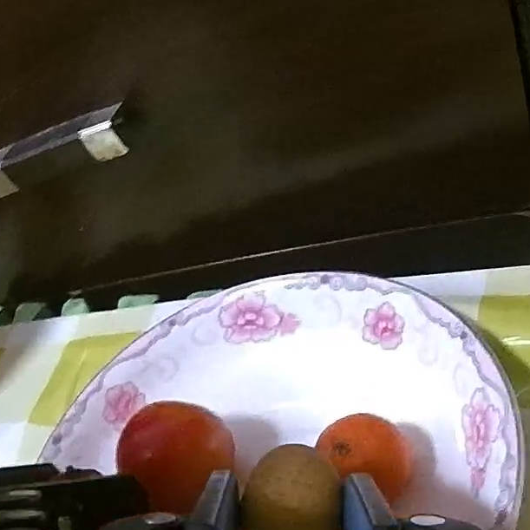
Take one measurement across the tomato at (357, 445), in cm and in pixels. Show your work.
Real size ≈ 3.1 cm
Edges: (325, 429), (411, 473)
Apparent size = √((411 - 325)² + (473 - 429)²) = 97 px
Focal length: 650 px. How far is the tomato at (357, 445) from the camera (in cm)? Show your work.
Distance from the camera = focal length × real size / apparent size = 650 × 3.1 / 97 = 20.8 cm
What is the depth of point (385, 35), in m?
0.249
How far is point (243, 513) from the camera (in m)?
0.142
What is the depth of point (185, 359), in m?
0.274
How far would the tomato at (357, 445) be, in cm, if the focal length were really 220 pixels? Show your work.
Distance from the camera = focal length × real size / apparent size = 220 × 3.1 / 97 = 7.0 cm
